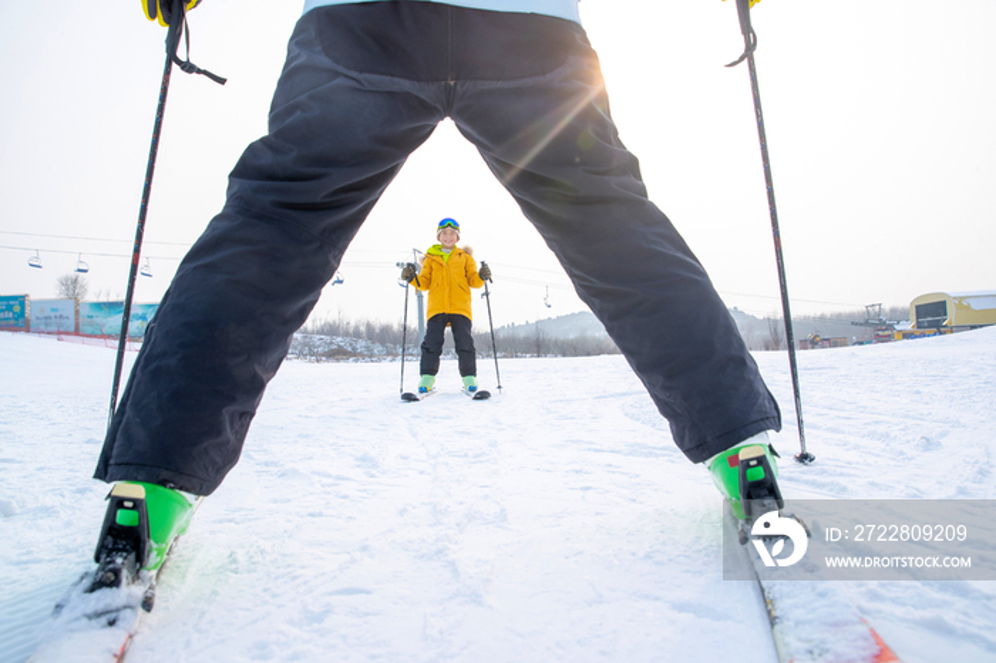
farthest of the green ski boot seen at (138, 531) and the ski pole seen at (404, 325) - The ski pole
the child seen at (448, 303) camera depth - 12.4 ft
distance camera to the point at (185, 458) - 3.9 ft
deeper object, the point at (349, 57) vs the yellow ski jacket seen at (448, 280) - The yellow ski jacket seen at (448, 280)
